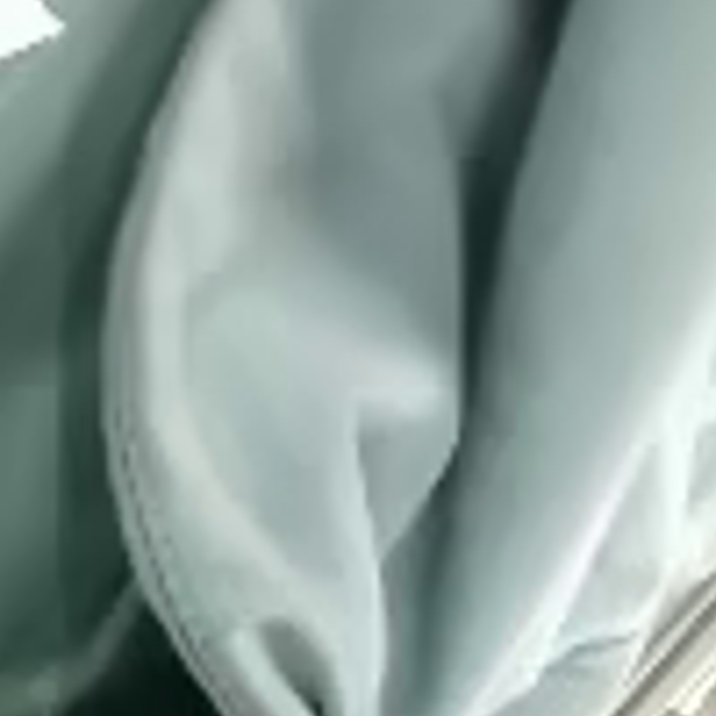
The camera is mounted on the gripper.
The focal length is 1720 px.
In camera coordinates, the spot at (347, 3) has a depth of 7 inches.
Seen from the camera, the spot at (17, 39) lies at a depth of 6 inches.
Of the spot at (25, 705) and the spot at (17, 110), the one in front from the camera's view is the spot at (17, 110).
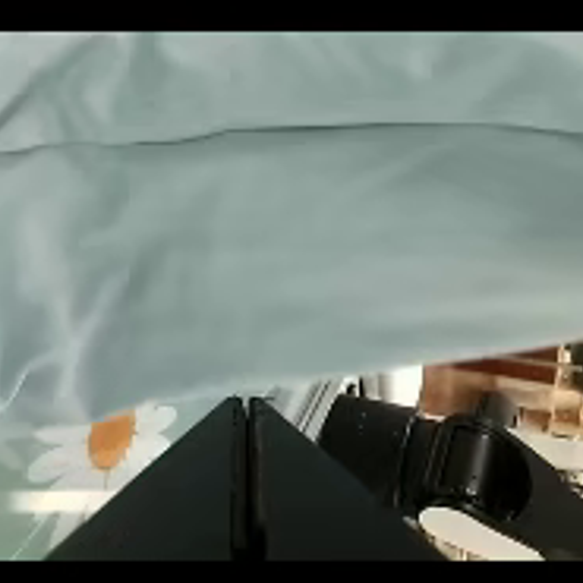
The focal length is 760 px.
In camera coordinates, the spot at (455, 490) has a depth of 22 inches.
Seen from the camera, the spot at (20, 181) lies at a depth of 12 inches.
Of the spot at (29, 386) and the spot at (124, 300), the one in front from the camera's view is the spot at (29, 386).
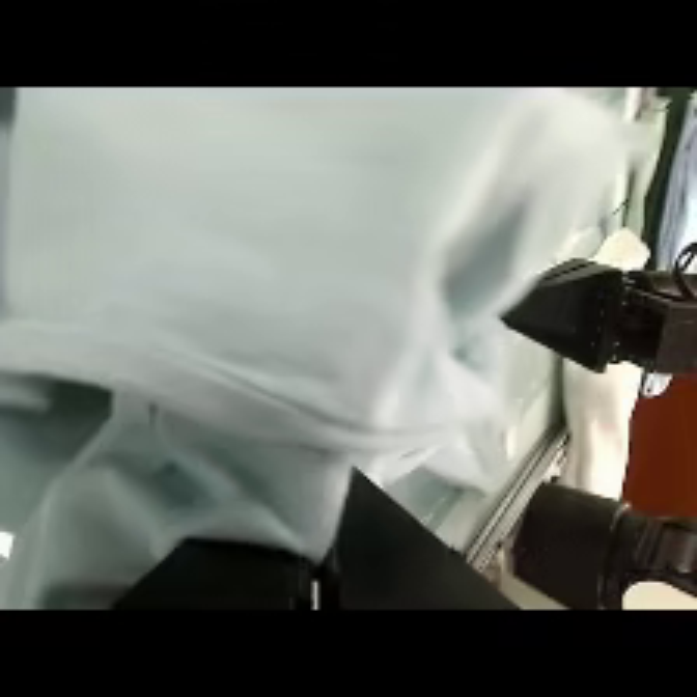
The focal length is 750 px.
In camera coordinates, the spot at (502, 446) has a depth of 24 inches.
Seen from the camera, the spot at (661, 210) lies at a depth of 32 inches.
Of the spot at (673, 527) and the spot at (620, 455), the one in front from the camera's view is the spot at (673, 527).
